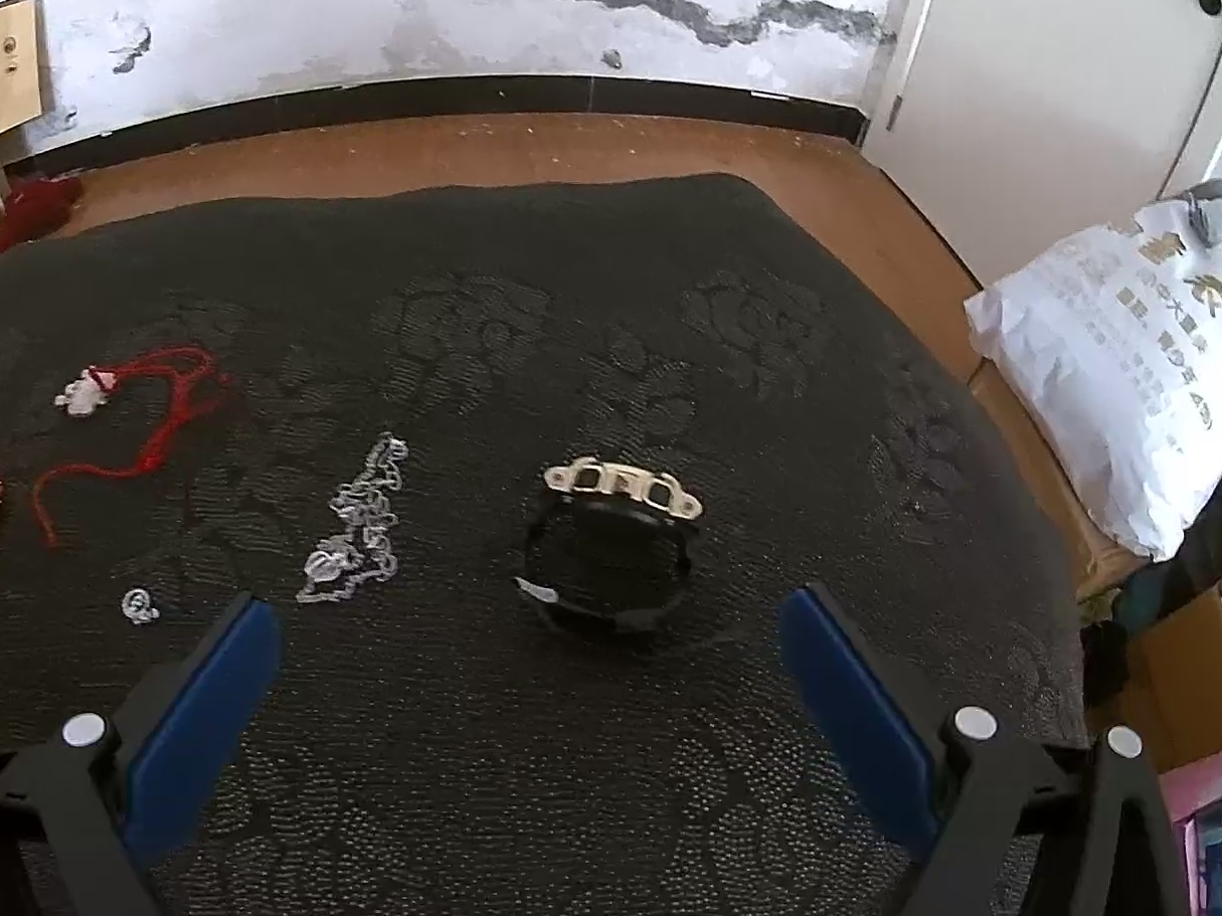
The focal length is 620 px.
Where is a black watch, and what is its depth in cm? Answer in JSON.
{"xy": [611, 551], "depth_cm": 20.7}
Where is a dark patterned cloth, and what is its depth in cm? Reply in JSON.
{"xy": [530, 822], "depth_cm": 17.1}
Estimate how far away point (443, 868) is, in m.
0.159
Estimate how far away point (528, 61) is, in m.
1.319
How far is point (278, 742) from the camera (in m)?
0.181
